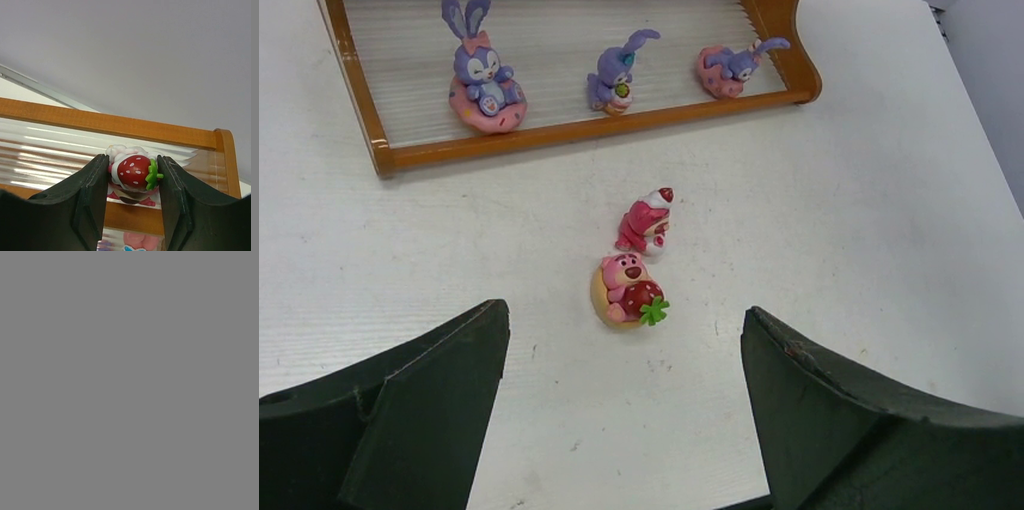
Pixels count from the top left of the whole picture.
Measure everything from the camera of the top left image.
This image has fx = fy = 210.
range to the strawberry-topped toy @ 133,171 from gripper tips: 3.2cm
